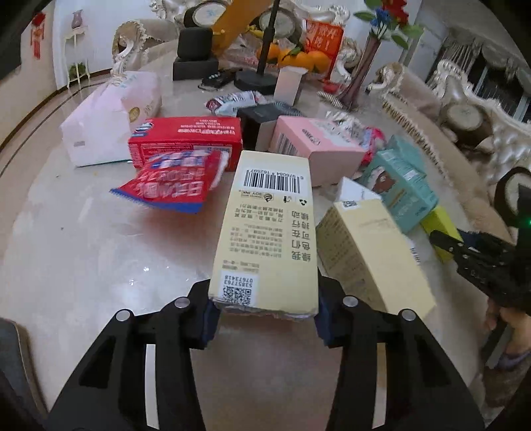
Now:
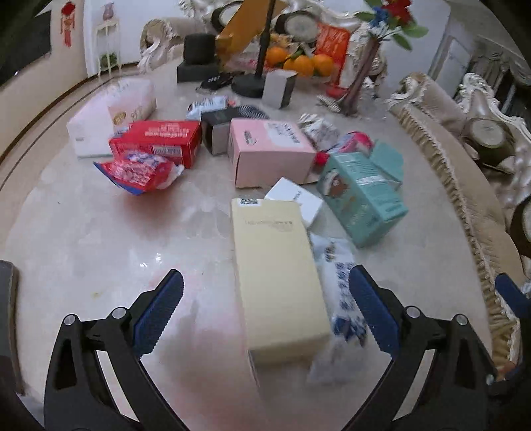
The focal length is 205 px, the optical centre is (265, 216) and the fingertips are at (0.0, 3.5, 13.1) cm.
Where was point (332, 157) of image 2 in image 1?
[378, 155]
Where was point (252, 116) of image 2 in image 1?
[290, 113]
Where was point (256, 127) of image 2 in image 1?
[308, 126]
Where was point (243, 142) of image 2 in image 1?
[309, 141]
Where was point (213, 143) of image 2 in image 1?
[258, 142]
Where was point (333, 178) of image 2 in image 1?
[379, 174]
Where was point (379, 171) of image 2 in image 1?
[410, 165]
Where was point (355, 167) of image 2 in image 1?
[398, 164]
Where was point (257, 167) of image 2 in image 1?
[324, 167]
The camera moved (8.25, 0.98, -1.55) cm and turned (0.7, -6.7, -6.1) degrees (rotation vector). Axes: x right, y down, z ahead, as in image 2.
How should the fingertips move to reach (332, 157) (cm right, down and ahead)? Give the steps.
In image 1: (378, 155)
Lens distortion: too large to triangulate
Depth: about 18.9 cm
Right of the camera: about 6.6 cm
Down from the camera: about -5.8 cm
From the fingertips = (right, down, depth) - fingertips = (6.6, -5.8, 18.9) - (0.0, 3.5, 13.1) = (6.6, -9.3, 5.8) cm
If I closed now, would that point be between the fingertips? no
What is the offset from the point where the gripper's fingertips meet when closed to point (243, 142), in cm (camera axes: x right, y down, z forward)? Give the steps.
In image 1: (309, 141)
Lens distortion: small
With the camera's turn undone = (309, 141) rotated by (-0.7, 6.7, 6.1) degrees = (343, 148)
Disparity in x = 343 - 243 = 100 px
Pixels from centre = 343 - 265 = 78 px
Depth = (focal length * move right - pixels from centre * move ahead) / disparity = (205 * 8.25 - 78 * (-1.55)) / 100 = (1691.25 - (-120.9)) / 100 = 1812.15 / 100 = 18.1 cm
Right of the camera: about -2.0 cm
Down from the camera: about -6.9 cm
From the fingertips = (right, down, depth) - fingertips = (-2.0, -6.9, 18.1) - (0.0, 3.5, 13.1) = (-2.0, -10.4, 5.0) cm
If I closed now, would that point be between the fingertips? no
